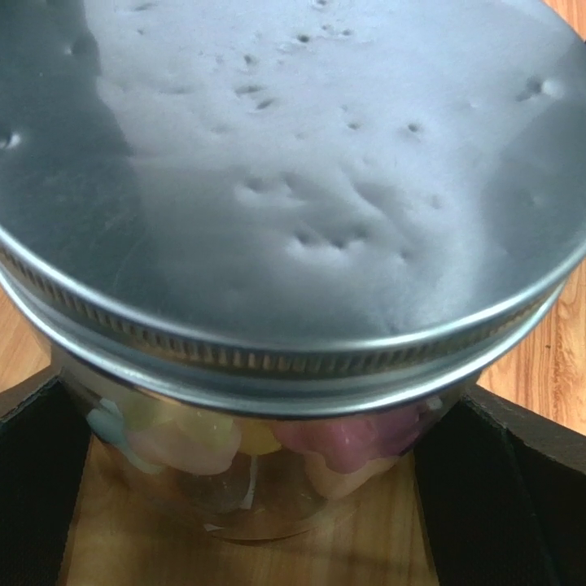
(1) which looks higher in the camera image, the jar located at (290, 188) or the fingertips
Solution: The jar located at (290, 188)
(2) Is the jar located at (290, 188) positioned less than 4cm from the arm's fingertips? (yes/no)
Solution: No
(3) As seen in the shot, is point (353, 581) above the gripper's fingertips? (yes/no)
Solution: No
